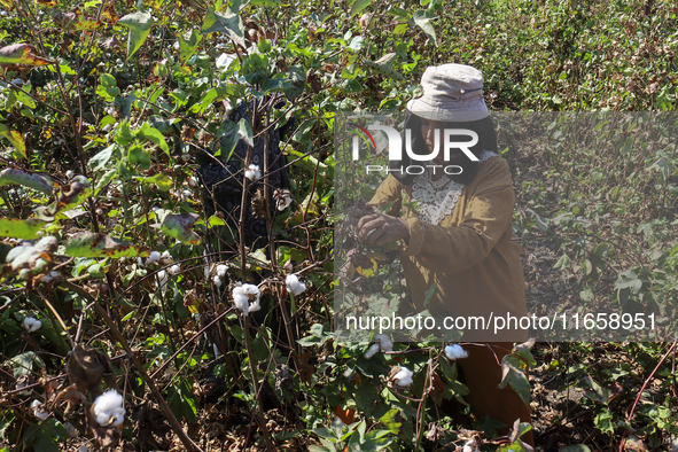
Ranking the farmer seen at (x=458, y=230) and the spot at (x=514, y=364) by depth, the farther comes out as the farmer seen at (x=458, y=230).
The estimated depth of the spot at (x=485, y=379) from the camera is 7.9 feet.
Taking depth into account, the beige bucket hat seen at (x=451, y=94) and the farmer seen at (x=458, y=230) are 1.4 feet apart.
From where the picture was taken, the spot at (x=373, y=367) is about 6.5 feet away.
